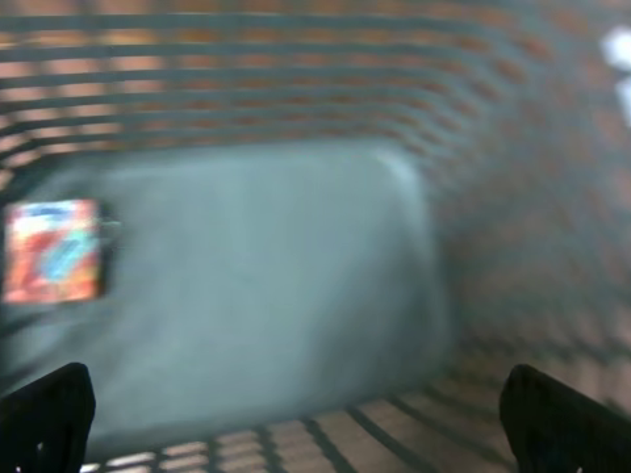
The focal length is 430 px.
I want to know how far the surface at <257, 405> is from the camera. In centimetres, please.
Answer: It's roughly 33.5 cm from the lens.
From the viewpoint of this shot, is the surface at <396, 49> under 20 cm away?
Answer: no
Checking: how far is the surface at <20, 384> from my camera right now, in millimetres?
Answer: Depth: 299 mm.
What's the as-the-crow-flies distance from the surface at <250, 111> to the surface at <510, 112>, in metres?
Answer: Straight line: 0.183 m.
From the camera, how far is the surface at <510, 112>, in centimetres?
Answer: The depth is 29.3 cm.
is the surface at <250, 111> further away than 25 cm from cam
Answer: yes
